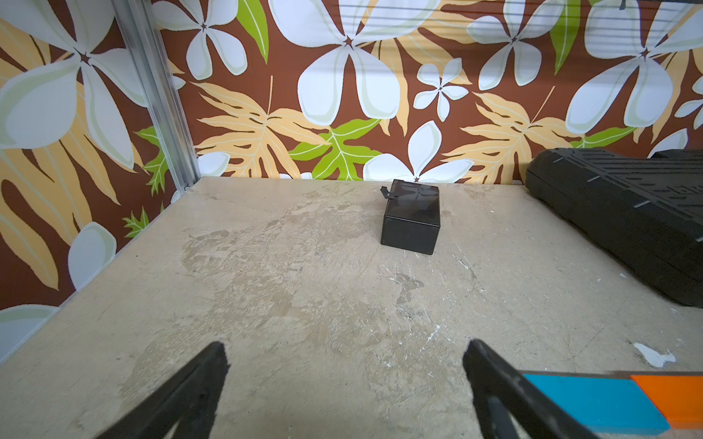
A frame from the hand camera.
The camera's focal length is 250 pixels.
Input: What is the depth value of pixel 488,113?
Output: 466 millimeters from the camera.
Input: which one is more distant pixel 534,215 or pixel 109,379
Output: Pixel 534,215 lies farther out.
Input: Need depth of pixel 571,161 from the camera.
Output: It's 390 millimeters away.
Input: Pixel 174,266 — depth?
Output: Estimated at 291 millimeters.
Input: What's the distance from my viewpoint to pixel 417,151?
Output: Approximately 502 millimeters.
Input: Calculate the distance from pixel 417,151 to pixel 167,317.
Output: approx 464 millimeters
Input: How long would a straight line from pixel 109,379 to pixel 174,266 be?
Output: Looks like 118 millimeters.
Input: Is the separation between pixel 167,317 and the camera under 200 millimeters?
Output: No.
